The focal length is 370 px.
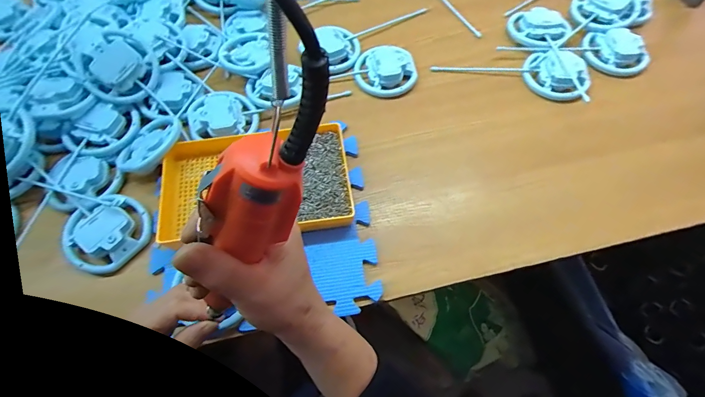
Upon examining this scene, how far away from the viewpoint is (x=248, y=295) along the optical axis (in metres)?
0.217

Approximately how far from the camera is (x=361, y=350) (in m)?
0.274

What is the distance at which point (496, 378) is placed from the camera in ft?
3.803

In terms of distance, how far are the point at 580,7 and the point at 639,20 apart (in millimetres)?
102

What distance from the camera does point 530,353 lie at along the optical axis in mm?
1123

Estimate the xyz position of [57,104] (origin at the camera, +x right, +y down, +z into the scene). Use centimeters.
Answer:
(-41.8, -13.4, 52.5)

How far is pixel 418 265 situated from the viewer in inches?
18.95

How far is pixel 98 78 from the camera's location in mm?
565

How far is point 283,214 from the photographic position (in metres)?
0.192

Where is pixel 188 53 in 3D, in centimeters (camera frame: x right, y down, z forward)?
(-27.3, -24.1, 61.4)

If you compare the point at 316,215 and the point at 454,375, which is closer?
the point at 316,215

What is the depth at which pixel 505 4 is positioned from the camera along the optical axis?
69.4 cm

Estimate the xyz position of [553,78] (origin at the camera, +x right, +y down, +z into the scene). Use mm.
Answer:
(323, -193, 593)

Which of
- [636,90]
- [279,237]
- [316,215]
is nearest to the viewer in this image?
[279,237]

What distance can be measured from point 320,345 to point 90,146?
49.4cm

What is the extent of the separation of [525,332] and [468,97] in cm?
82.8

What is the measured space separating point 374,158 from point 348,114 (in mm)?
87

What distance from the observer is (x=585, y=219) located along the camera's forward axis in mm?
514

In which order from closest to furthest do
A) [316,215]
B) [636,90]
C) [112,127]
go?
[316,215]
[112,127]
[636,90]

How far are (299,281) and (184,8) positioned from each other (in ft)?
2.116

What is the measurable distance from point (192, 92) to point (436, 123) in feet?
1.279

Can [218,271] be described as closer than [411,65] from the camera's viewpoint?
Yes

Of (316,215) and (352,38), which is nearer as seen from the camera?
(316,215)
